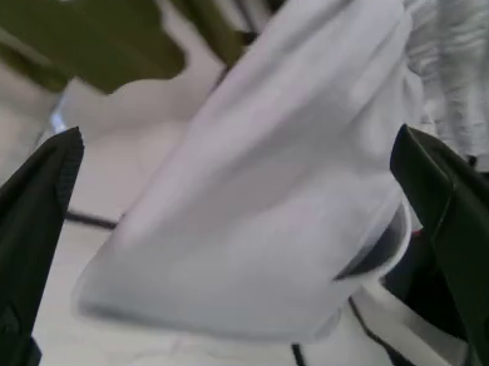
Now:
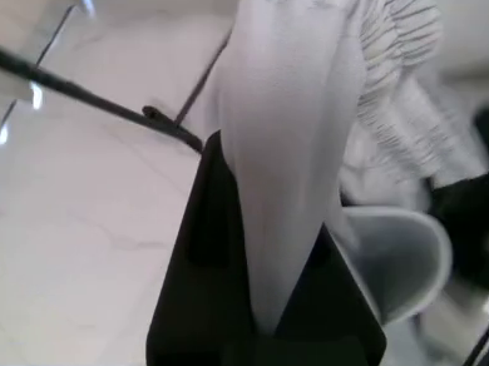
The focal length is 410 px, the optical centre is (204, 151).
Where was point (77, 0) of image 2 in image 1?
[46, 124]
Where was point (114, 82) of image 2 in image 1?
[91, 195]
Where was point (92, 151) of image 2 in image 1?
[75, 266]
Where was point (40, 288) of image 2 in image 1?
out of view
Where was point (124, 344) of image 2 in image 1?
out of view
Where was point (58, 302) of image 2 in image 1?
out of view
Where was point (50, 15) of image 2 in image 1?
[23, 141]
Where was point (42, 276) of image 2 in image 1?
out of view
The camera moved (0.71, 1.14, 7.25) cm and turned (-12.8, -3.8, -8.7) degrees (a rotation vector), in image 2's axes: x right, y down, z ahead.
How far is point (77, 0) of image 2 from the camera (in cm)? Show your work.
Same point in image 1: (46, 124)
Lens distortion: small
With the camera's turn undone = (46, 124) rotated by (12.8, 3.8, 8.7) degrees = (83, 8)
Parallax in y = 8 - 0 = 8 px, too small to triangulate
Depth by eye ~ 157.6 cm
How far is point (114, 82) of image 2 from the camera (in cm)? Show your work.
Same point in image 1: (91, 195)
Lens distortion: small
With the camera's turn undone = (91, 195) rotated by (12.8, 3.8, 8.7) degrees = (121, 88)
Parallax in x = 121 - 114 = 7 px, too small to triangulate
Depth by eye ~ 143.7 cm
